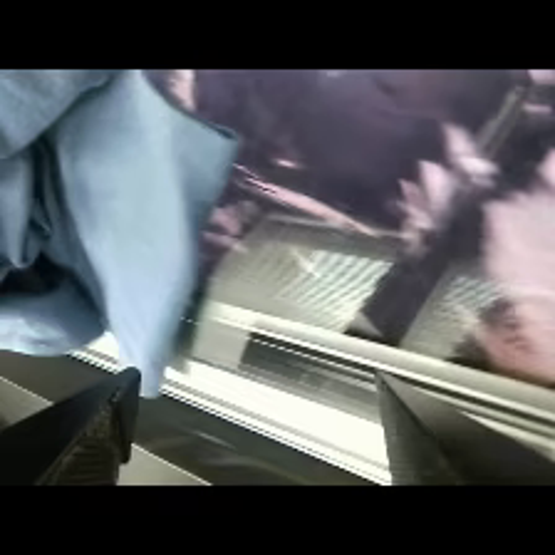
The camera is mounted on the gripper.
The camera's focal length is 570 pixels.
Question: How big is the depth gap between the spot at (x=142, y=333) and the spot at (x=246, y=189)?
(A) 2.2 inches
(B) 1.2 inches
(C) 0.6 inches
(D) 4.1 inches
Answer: A

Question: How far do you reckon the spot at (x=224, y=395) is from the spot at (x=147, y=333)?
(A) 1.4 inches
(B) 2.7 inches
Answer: B

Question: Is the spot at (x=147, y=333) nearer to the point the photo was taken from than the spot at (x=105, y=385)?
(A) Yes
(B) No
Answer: B

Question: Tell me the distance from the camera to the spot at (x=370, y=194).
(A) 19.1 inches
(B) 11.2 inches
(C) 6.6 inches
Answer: C

